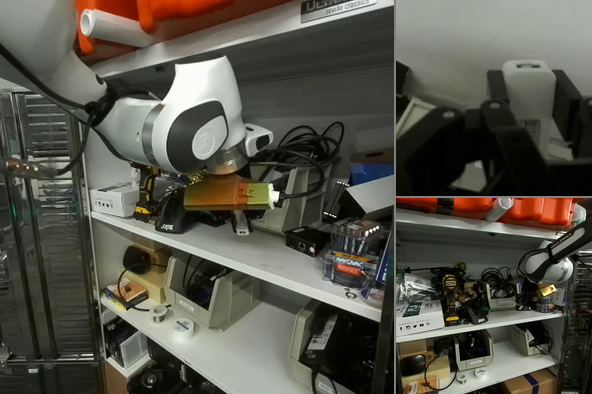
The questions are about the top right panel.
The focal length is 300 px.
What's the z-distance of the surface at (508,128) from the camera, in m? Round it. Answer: 0.10 metres.
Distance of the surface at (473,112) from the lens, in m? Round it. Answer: 0.13 metres.
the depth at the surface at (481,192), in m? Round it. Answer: 0.09 metres.
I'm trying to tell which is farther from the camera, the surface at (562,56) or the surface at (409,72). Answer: The surface at (409,72).
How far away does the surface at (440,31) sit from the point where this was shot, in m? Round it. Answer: 0.22 metres.
